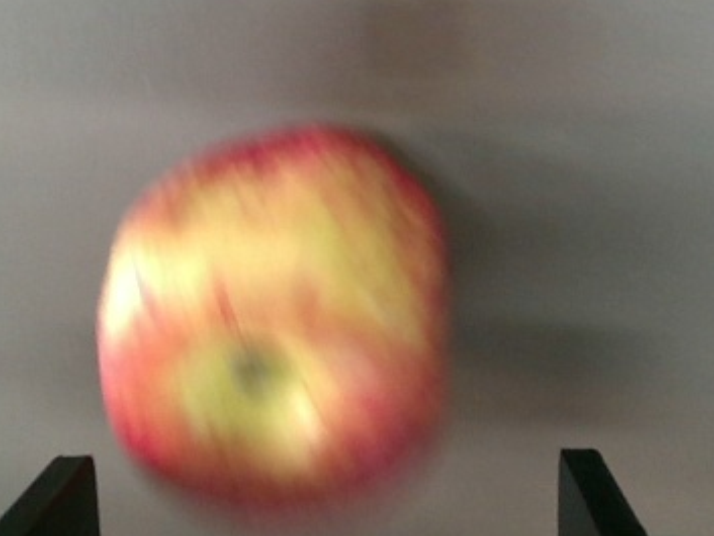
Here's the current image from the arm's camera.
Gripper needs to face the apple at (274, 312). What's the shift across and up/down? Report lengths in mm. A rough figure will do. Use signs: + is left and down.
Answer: [+8, -42]
